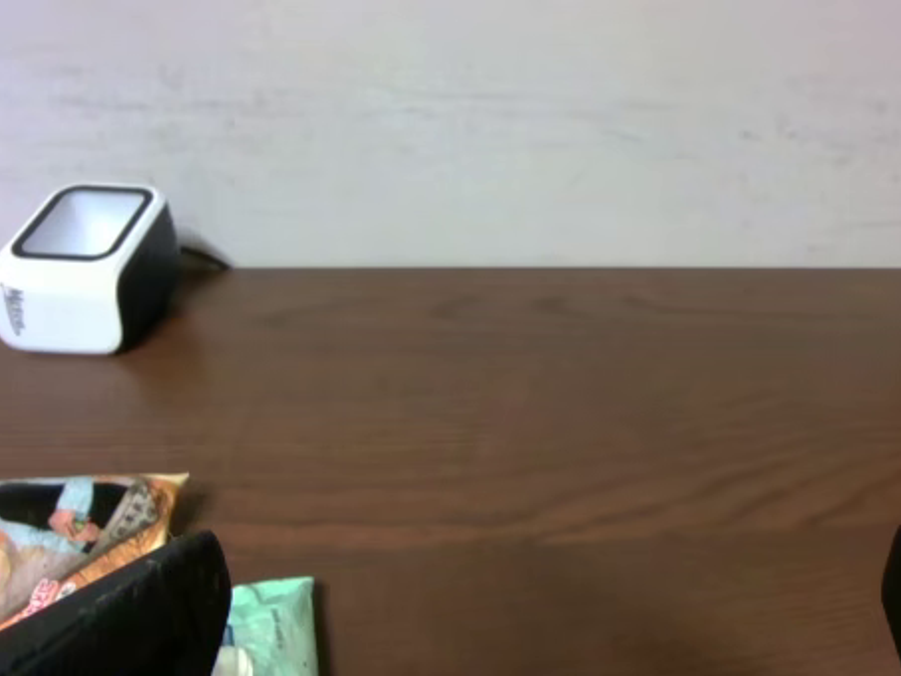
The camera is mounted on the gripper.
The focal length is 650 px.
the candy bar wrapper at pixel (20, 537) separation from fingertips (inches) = 10.5
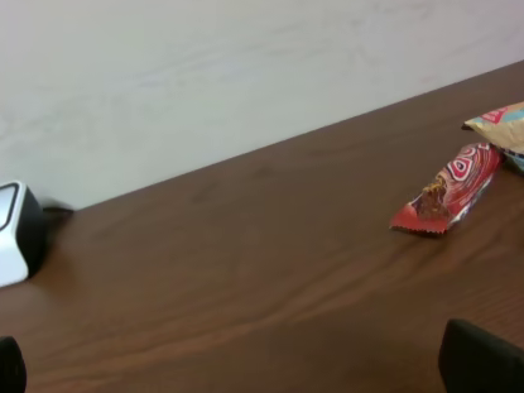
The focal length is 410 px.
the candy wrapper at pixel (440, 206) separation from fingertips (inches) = 12.5
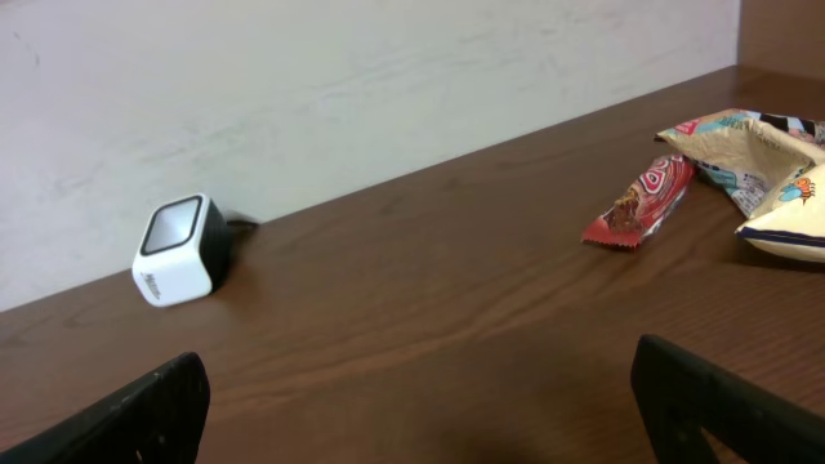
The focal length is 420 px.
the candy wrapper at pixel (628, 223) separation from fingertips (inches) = 12.4
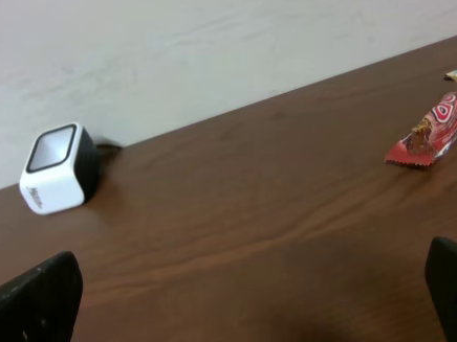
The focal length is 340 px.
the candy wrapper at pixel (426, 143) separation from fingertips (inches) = 12.6
